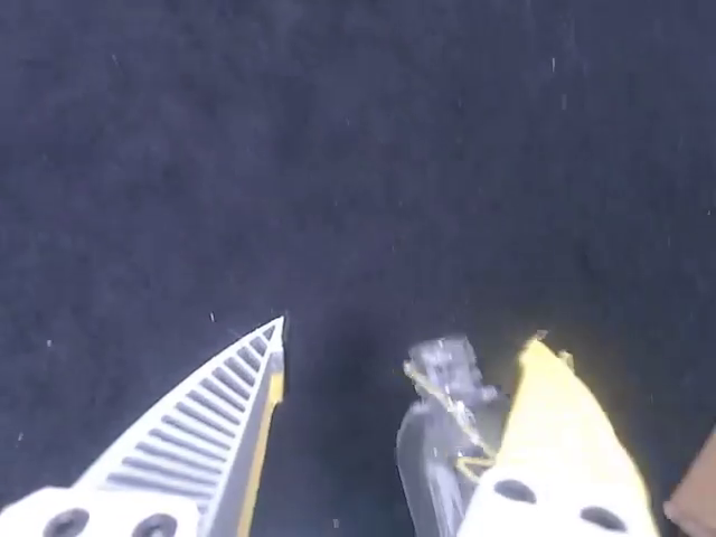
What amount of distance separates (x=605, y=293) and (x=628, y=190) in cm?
4.0

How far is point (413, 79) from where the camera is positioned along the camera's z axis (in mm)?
184

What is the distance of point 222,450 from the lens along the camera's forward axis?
0.089m

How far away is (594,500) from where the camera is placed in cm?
7.5

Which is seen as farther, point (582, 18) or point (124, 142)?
point (582, 18)

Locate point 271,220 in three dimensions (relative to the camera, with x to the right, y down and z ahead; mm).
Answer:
(-25, -14, 171)

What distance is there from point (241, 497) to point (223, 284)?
0.288ft

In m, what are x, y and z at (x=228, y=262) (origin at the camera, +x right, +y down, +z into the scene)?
(-0.038, 0.000, 0.167)

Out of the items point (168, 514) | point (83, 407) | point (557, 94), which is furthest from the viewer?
point (557, 94)

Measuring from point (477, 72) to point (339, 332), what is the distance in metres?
0.108

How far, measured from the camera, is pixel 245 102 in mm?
175

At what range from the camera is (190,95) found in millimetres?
173

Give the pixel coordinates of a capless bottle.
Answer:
[435,442]

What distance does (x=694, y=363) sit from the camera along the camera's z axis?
18.3 cm

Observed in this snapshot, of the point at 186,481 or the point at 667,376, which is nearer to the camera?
the point at 186,481

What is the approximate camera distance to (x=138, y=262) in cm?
16.4

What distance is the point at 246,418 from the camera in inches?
3.81
